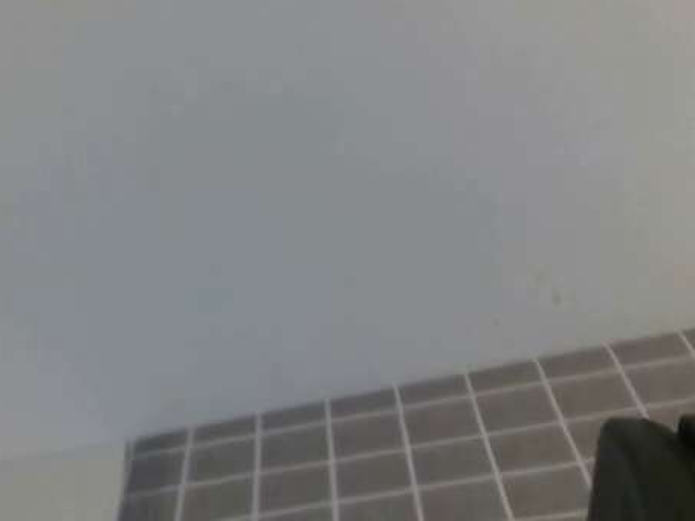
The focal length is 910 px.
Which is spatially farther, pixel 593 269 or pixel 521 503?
pixel 593 269

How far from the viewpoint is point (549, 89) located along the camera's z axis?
0.553 metres

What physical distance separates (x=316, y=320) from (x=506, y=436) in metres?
0.143

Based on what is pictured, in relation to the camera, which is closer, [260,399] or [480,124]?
[480,124]

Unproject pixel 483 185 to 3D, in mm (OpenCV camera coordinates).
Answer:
(85, -47, 579)

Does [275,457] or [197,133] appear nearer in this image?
[197,133]

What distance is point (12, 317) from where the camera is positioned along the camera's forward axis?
59.4 centimetres

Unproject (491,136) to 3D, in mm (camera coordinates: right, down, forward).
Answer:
(88, -76, 564)

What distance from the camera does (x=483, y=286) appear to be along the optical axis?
24.23 inches

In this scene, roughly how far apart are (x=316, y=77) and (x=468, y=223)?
0.139 m

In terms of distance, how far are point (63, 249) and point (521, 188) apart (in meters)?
0.292

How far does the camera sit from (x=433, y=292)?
2.015 ft

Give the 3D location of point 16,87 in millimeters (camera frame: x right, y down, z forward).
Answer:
(-191, -100, 521)

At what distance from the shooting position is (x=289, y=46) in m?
0.525

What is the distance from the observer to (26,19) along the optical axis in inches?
19.84

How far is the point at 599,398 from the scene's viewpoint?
0.601 meters

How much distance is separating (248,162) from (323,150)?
0.152 ft

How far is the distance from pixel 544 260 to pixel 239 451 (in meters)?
0.241

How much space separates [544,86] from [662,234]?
5.35 inches

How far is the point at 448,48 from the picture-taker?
0.534 metres

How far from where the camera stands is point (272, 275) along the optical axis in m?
0.596
